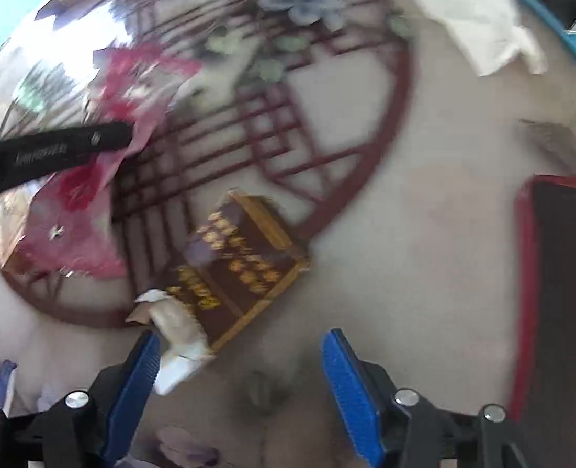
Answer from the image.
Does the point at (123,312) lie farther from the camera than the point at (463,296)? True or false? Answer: True.
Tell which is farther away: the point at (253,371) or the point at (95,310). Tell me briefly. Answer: I'd go with the point at (95,310).
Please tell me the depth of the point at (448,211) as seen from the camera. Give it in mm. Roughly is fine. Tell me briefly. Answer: The camera is 150 mm from the point at (448,211).
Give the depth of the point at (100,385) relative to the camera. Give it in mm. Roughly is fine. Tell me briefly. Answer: Roughly 70 mm from the viewpoint.
